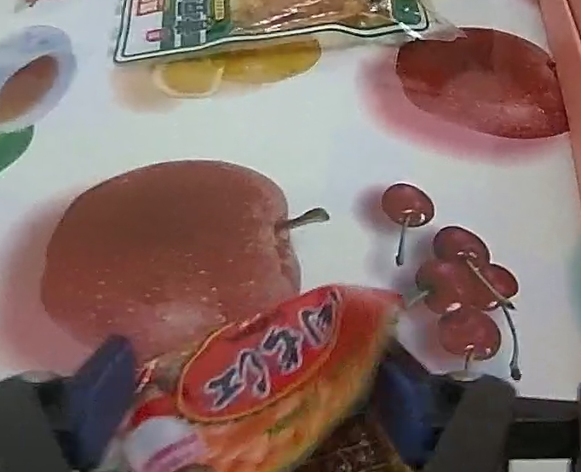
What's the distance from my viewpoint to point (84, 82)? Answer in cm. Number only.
25.8
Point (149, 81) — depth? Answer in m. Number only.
0.257
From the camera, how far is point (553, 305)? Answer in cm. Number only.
18.3
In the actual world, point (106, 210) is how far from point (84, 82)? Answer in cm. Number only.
8.2
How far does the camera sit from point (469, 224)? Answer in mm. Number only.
206
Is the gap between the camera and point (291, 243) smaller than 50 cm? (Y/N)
Y
